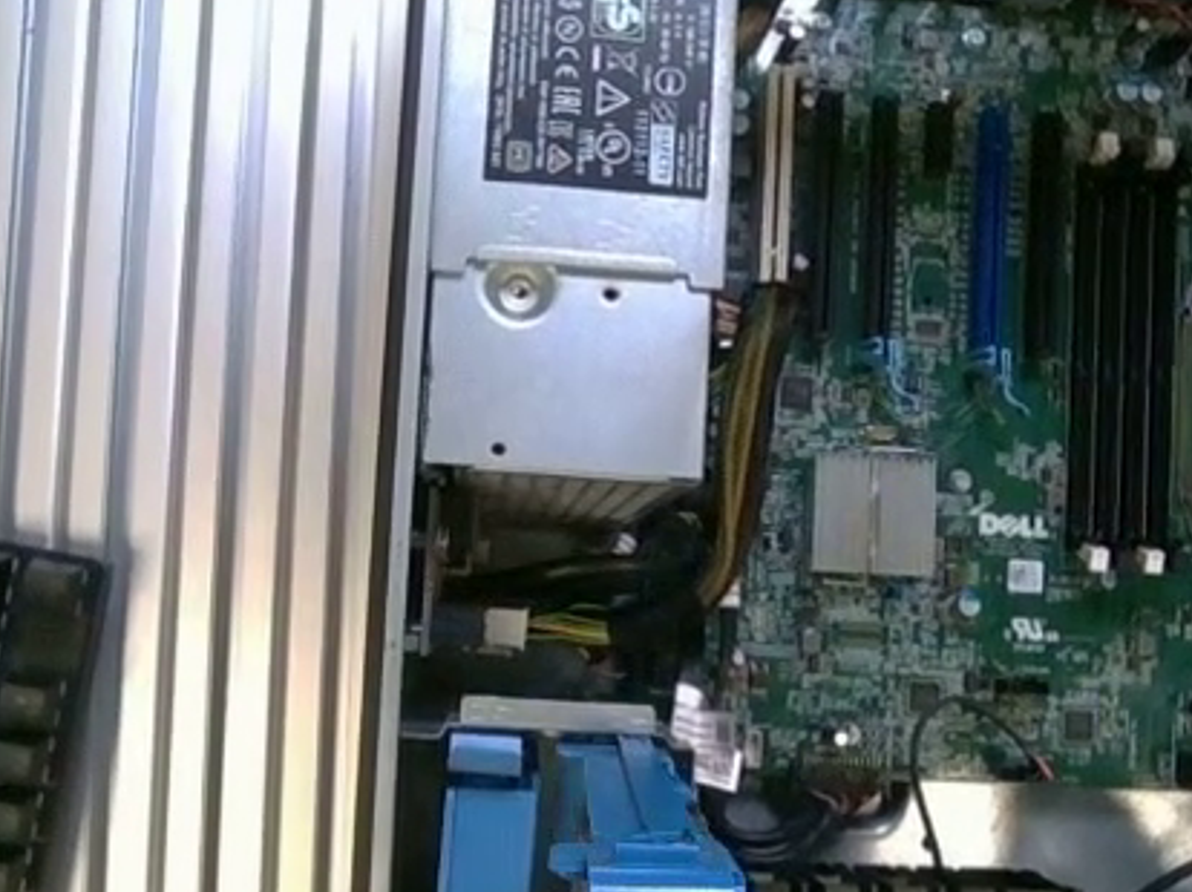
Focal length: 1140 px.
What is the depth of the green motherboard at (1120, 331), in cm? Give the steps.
Real size ≈ 28.3 cm
Endpoints: (1105, 782), (1132, 9)
Size in pixels = √((1132 - 1105)² + (782 - 9)²) = 773 px
Distance from the camera = focal length × real size / size in pixels = 1140 × 28.3 / 773 = 41.7 cm
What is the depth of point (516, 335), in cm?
24.9
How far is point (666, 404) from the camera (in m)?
0.251
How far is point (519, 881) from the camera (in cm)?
25.3
